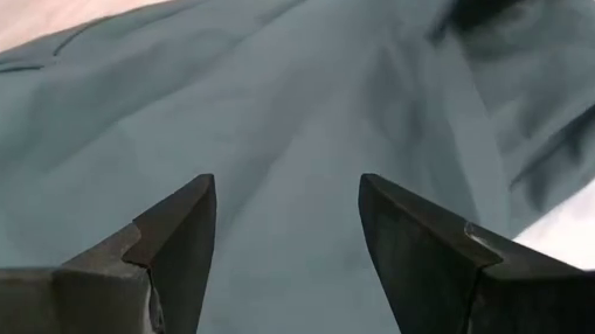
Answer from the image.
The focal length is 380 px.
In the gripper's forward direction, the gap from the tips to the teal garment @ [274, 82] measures 14.1 centimeters.
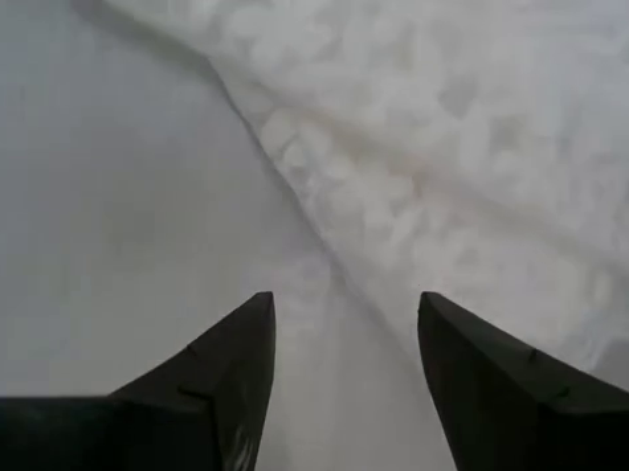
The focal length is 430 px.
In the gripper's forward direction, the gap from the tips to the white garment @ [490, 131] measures 9.0 centimeters.
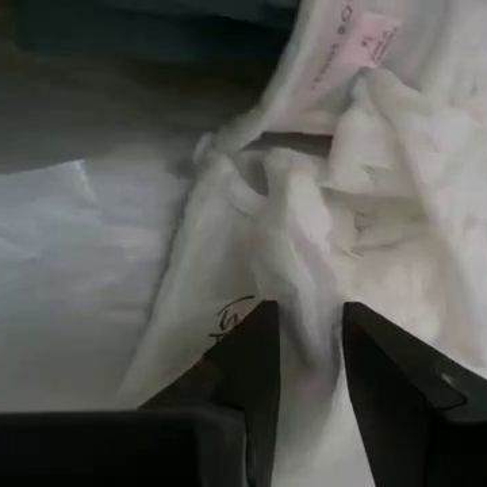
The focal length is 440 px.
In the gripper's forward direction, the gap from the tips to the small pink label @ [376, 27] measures 3.7 centimeters.
